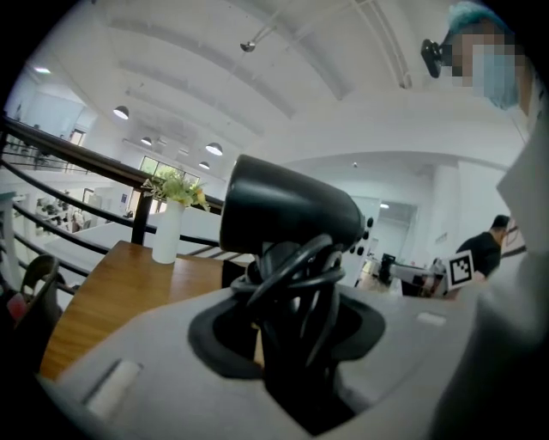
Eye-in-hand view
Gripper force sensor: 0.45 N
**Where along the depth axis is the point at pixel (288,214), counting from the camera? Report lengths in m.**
0.10

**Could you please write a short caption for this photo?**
A black cylindrical device with coiled cables stands in front of a wooden table in a bright, white-walled interior.

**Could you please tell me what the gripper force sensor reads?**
The gripper force sensor reads 0.45 N.

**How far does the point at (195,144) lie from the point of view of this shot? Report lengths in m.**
4.08

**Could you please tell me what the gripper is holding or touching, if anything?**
It isn't clear from this view whether the gripper is holding or touching anything.

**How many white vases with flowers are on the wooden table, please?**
One vase.

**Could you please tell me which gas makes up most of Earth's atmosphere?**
Nitrogen makes up most of Earth's atmosphere, at about 78 percent.

